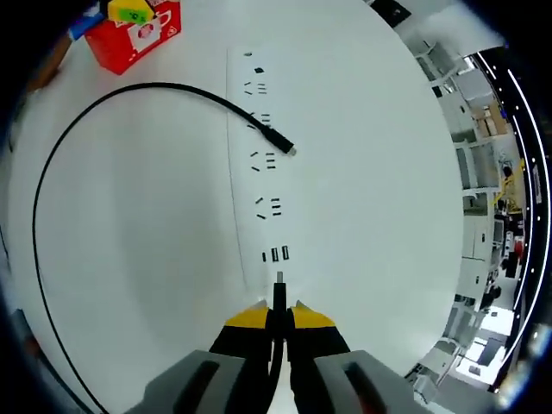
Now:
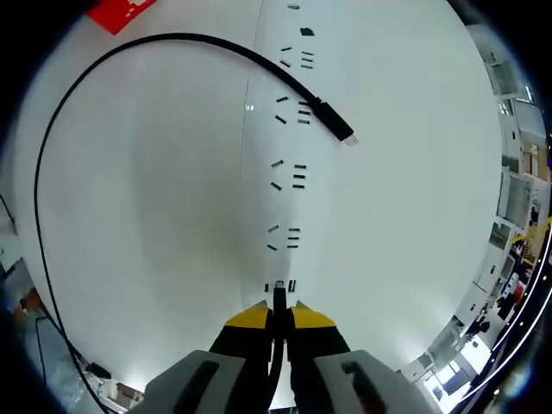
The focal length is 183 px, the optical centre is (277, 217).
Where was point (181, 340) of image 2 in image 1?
[180, 344]
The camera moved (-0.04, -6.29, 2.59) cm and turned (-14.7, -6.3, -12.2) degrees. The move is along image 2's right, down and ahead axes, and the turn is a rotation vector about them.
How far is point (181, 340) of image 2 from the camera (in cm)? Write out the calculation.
Same point in image 1: (180, 344)
Lens distortion: too large to triangulate
Depth ≈ 14.1 cm
